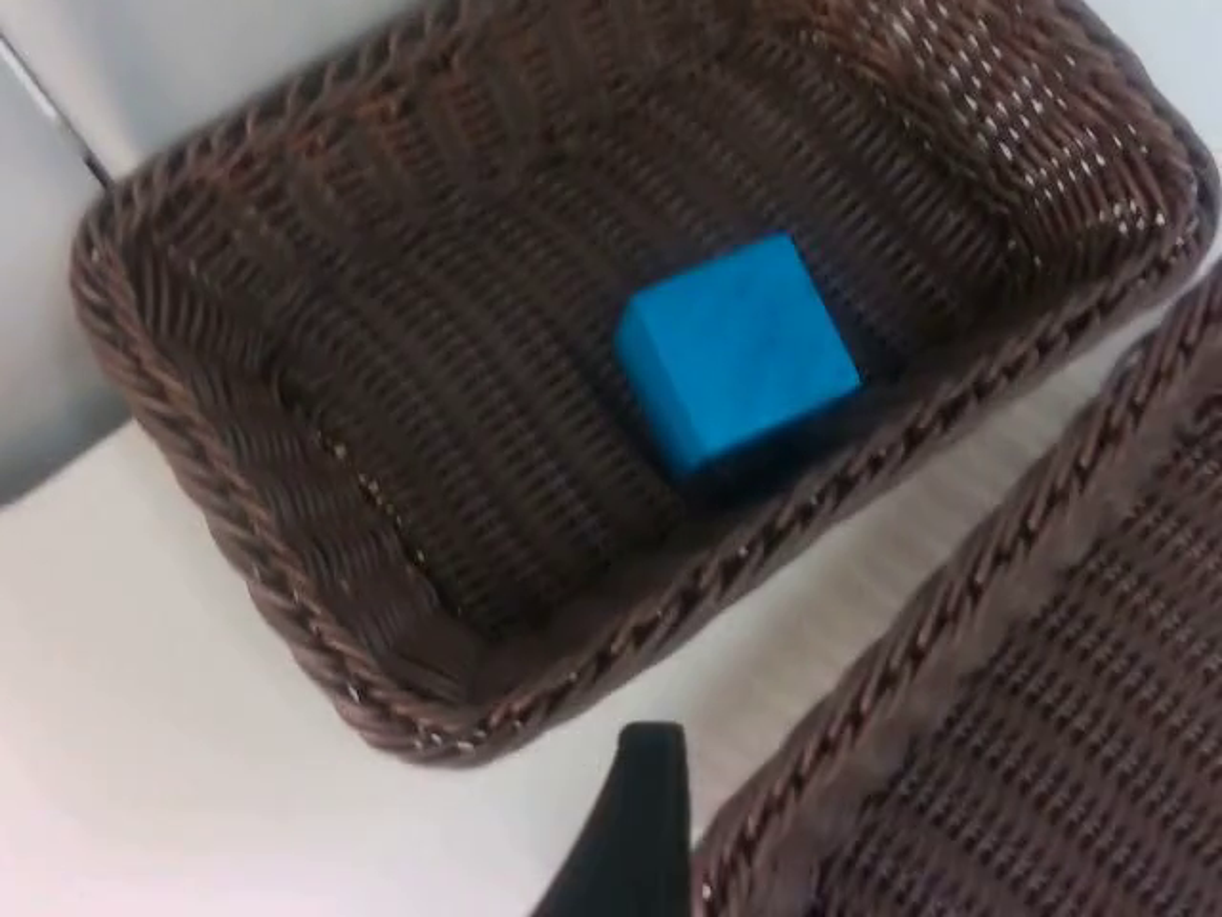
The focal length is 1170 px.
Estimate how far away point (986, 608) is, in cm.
30.9
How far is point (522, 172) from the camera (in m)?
0.384
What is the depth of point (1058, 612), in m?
0.358
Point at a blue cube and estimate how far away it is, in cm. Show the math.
Pixel: (732, 352)
Opposite edges: (639, 396), (826, 310)
Apparent size = √((826 - 639)² + (396 - 310)²) = 206 px
Actual size ≈ 6.1 cm
Depth = focal length × actual size / apparent size = 1170 × 6.1 / 206 = 34.6 cm
